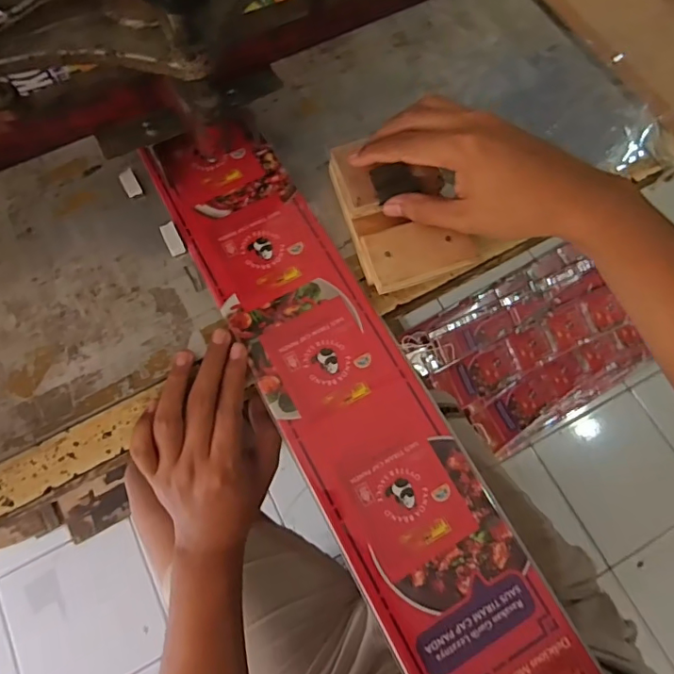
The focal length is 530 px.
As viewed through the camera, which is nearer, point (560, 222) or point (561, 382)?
point (560, 222)

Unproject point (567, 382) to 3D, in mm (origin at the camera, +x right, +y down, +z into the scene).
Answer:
(563, 107, 1314)

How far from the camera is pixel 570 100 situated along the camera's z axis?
0.489m

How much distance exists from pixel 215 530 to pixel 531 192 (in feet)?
1.079

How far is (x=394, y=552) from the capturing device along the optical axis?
361 millimetres

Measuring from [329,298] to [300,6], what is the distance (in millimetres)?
226

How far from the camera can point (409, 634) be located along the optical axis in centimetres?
34.8

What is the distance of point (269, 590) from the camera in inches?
22.74

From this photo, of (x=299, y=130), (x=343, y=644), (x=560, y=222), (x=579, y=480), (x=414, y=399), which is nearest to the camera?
(x=560, y=222)

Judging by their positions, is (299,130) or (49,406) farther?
(299,130)

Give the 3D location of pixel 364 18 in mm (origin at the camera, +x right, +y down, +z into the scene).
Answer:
(24, -283, 452)

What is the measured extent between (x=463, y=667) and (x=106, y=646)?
1.097 m

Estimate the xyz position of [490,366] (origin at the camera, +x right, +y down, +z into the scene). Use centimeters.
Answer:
(36.3, 6.6, 126.8)

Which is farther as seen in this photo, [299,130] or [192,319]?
[299,130]

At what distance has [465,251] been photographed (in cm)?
39.9

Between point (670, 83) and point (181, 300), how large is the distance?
1.671 feet

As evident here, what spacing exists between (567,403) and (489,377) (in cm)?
21.6

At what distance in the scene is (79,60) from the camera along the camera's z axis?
1.040 ft

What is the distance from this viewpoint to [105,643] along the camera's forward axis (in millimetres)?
1156

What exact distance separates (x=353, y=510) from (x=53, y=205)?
0.349 m

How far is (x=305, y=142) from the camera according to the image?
0.469m

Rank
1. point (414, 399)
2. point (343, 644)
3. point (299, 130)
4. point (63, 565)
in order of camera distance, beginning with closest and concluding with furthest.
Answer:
point (414, 399) < point (299, 130) < point (343, 644) < point (63, 565)

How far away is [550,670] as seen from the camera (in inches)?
13.62
